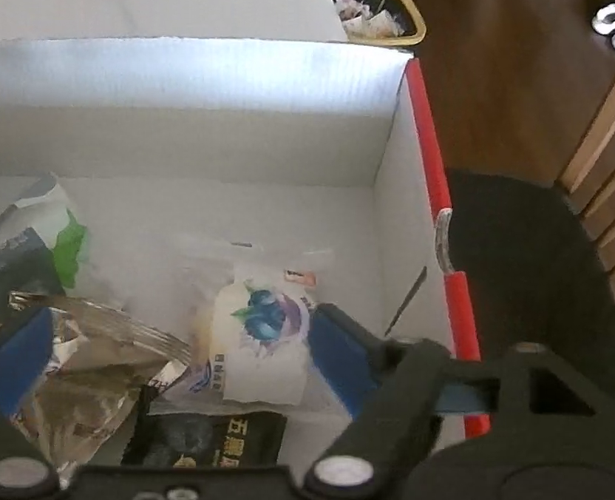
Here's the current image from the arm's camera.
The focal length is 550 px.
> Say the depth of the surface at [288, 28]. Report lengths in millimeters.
426
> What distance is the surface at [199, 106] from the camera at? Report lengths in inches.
11.0
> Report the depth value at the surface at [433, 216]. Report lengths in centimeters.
21.9
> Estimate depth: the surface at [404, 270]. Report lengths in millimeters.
262
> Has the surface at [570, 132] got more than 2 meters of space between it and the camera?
No
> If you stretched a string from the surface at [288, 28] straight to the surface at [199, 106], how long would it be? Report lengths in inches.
7.2
